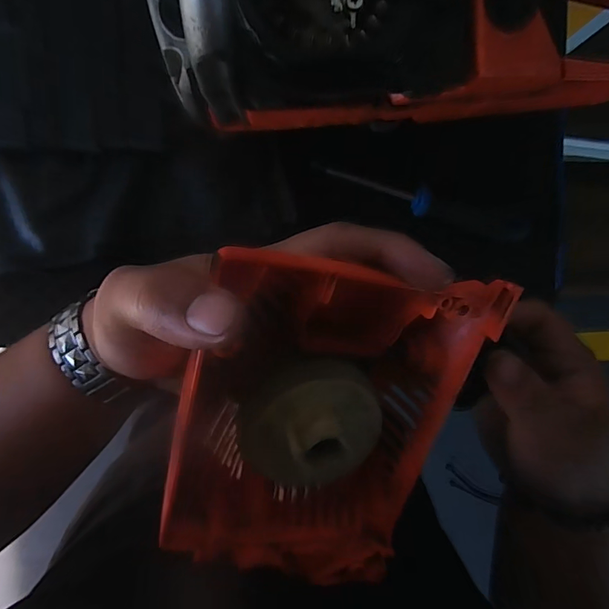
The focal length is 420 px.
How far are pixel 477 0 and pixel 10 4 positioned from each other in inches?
13.46

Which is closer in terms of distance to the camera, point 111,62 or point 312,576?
point 312,576

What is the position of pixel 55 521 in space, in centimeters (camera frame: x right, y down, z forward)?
(-15.4, 13.5, 26.2)

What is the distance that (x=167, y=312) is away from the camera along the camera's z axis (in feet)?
0.41

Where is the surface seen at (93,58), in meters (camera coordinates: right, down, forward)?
(-0.167, -0.195, 0.335)

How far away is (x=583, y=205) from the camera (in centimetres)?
189.0

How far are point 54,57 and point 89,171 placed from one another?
0.09m

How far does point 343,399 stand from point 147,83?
11.94 inches

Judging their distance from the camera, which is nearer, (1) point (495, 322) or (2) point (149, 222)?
(1) point (495, 322)

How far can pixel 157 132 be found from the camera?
13.77 inches

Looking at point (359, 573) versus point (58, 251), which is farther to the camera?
point (58, 251)

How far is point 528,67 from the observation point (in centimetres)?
29.5

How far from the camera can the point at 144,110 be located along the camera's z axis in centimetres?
34.5

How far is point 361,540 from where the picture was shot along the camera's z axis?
0.760 feet

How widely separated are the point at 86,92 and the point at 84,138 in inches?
1.41

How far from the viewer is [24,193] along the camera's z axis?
1.129ft

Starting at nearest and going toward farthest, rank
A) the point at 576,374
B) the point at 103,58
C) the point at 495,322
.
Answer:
1. the point at 495,322
2. the point at 576,374
3. the point at 103,58

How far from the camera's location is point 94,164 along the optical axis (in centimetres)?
34.9

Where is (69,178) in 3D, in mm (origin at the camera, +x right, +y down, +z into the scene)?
(-194, -104, 348)

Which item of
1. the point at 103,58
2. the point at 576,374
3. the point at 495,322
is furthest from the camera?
the point at 103,58

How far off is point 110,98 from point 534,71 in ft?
1.06

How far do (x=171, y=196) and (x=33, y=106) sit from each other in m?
0.12

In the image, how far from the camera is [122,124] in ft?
1.14
